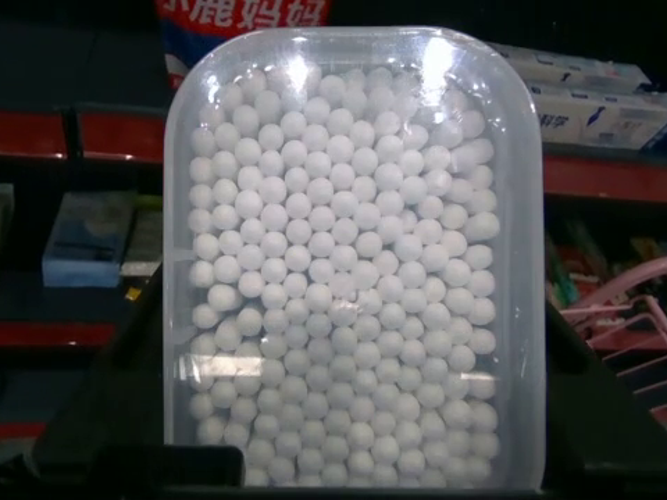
Looking at this photo, is the spot at pixel [20, 332] farther from the camera than the spot at pixel [621, 232]? Answer: nope
Looking at this photo, is the spot at pixel [655, 345] farther from the camera than the spot at pixel [100, 213]? Answer: yep
Looking at this photo, is the spot at pixel [43, 393] farther from the camera than the spot at pixel [92, 309]? Answer: yep
What is the distance between the camera and the spot at pixel [569, 215], in m? Reply in plain English. Answer: The camera is 1.089 metres from the spot at pixel [569, 215].
Distance from the spot at pixel [43, 393] to the spot at pixel [20, 332], in m? Reply in plain English. Answer: It's about 0.374 metres.
How far apart, point to point, are the spot at pixel [100, 213] and the spot at pixel [655, 345], in m? Reply in plain English. Answer: They're about 1.122 metres apart.
